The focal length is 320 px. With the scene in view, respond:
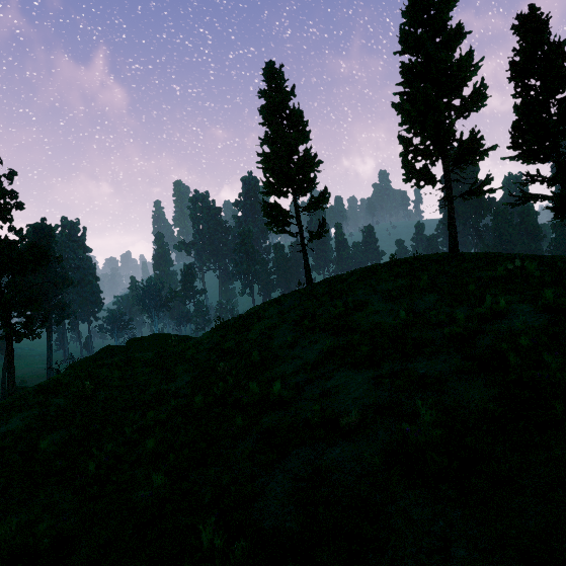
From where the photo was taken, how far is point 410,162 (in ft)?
57.0

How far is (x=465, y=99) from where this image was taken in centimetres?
1546

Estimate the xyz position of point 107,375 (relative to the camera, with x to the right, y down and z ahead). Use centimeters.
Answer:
(-883, 465, 1689)

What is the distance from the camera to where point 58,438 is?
1075cm

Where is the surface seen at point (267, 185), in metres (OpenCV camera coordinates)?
(-1.05, -6.90, 22.73)

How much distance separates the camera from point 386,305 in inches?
478

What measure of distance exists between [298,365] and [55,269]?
278ft

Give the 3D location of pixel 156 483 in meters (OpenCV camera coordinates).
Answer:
(-1.81, 2.87, 4.84)

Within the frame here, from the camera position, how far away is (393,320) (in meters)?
10.4

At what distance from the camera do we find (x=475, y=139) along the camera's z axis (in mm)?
14370

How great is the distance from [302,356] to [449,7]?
61.8 ft

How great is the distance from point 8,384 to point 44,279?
4797cm

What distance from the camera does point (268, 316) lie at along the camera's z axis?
18.1m

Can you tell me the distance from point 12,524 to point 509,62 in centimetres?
2941

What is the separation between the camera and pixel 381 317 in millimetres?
11184

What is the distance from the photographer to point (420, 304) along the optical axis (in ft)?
35.8
